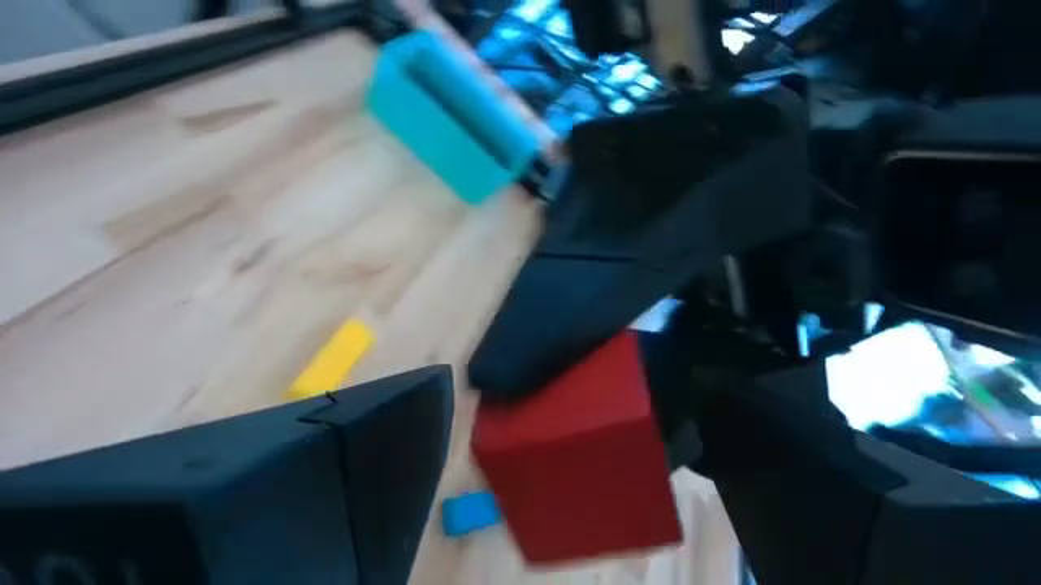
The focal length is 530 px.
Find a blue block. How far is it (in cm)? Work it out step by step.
Position in the image: (461, 145)
Edge pixels: (382, 51), (512, 180)
Size in pixels = √((512 − 382)² + (180 − 51)²) = 183 px
Actual size ≈ 18.5 cm
Distance from the camera = focal length × actual size / size in pixels = 530 × 18.5 / 183 = 53.6 cm
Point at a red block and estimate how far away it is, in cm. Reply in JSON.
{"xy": [570, 449], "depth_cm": 8.7}
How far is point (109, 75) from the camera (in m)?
0.371
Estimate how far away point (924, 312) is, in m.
0.135
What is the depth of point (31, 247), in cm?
29.9
